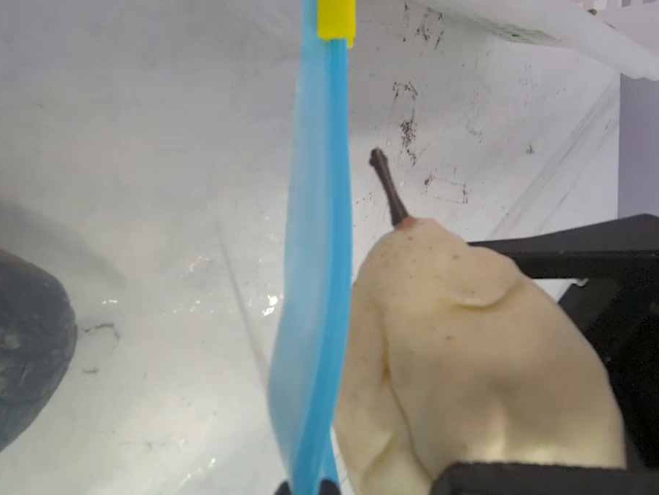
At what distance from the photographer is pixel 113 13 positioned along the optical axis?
18.9cm

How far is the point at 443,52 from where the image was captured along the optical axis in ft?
1.074

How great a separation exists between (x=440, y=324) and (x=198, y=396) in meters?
0.159

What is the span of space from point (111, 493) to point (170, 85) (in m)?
0.165

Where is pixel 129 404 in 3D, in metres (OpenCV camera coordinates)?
(-0.087, 0.063, 0.211)

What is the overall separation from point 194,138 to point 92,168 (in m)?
0.045

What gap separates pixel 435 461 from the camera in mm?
103

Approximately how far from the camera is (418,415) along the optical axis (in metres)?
0.107

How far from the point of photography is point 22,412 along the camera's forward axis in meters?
0.182

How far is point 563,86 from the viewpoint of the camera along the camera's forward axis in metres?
0.444

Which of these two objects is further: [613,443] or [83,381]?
[83,381]

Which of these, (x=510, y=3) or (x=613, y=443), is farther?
(x=510, y=3)

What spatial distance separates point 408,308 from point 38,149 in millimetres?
149

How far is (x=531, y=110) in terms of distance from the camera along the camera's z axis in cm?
41.0

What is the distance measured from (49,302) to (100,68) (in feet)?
0.286

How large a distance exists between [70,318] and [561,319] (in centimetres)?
17.3

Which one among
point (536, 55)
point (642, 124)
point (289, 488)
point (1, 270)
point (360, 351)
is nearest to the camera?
point (289, 488)

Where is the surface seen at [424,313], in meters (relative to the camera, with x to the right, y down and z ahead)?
(0.021, 0.014, 0.111)

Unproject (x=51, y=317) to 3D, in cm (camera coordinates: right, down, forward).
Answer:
(-10.7, 2.5, 18.5)

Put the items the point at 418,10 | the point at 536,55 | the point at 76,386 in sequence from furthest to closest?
the point at 536,55, the point at 418,10, the point at 76,386

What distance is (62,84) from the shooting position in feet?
0.590

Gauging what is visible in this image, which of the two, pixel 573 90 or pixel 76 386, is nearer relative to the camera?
pixel 76 386

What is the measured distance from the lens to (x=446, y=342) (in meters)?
0.108
